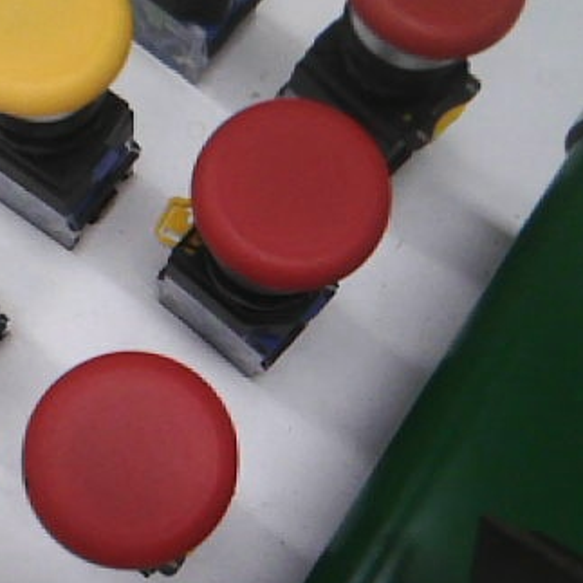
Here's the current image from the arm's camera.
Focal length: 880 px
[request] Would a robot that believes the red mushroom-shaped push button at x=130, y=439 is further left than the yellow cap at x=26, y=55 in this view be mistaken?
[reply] yes
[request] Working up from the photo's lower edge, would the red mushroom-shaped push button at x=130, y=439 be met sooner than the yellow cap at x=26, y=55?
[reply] yes
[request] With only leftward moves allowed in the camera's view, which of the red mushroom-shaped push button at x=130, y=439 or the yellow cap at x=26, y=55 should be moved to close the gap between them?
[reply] the red mushroom-shaped push button
